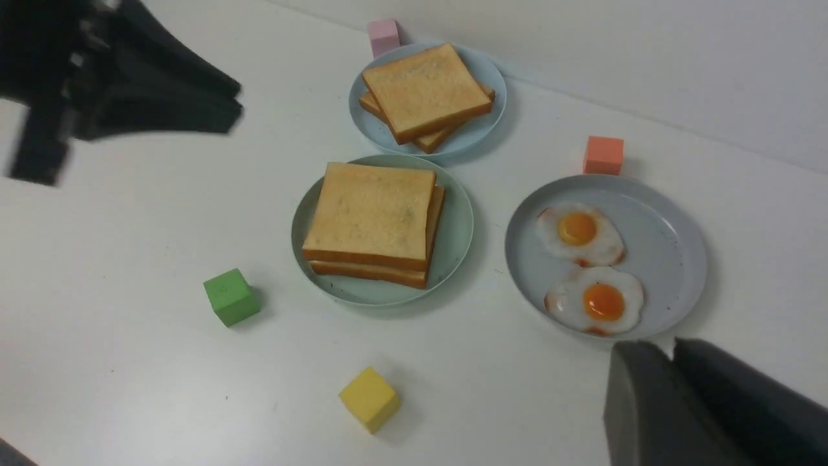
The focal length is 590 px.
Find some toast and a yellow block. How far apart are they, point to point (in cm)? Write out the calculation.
Toast: pixel (424, 88), depth ≈ 67.9 cm
Yellow block: pixel (369, 397), depth ≈ 48.5 cm
Gap across the image ≈ 31.0 cm
Depth gap = 67.9 - 48.5 = 19.4 cm
Total distance = sqrt(gap across the image^2 + depth gap^2) = sqrt(31.0^2 + 19.4^2) = 36.6 cm
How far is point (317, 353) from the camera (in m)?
0.55
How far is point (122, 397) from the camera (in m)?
0.54
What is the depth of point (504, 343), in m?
0.54
